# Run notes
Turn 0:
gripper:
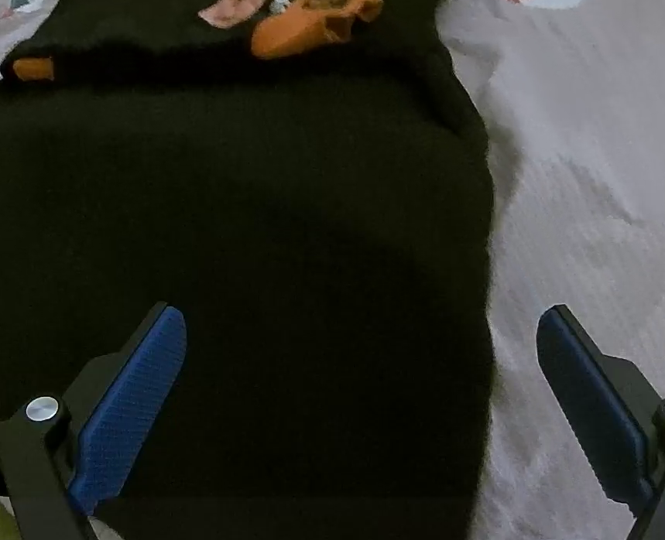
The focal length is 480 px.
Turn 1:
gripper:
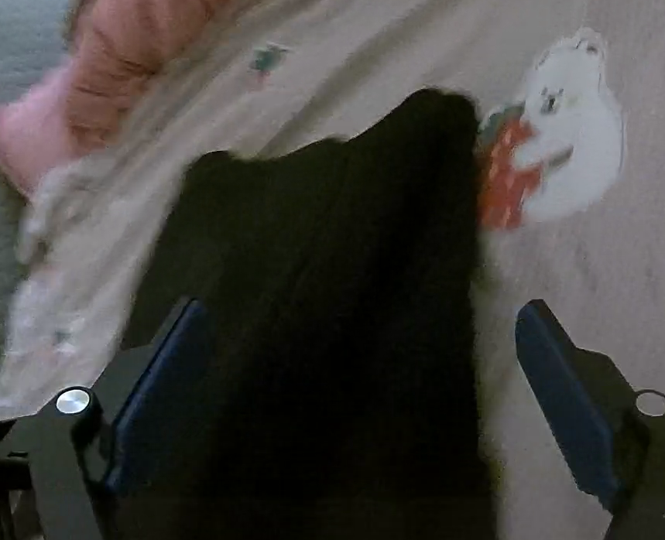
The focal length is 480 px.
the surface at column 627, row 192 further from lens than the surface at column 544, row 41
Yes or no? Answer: No.
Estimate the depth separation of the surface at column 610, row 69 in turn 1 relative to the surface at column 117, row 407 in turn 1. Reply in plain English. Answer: About 8.4 centimeters further away.
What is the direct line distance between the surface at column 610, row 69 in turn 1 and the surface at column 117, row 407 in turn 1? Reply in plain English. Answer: Just about 20.9 centimeters.
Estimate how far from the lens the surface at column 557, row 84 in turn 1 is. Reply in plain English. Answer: Approximately 18.4 centimeters.
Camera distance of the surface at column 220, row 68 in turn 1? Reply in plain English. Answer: Estimated at 48.6 centimeters.
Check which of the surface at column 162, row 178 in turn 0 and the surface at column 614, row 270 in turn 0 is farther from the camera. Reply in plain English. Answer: The surface at column 162, row 178 in turn 0, it's more distant.
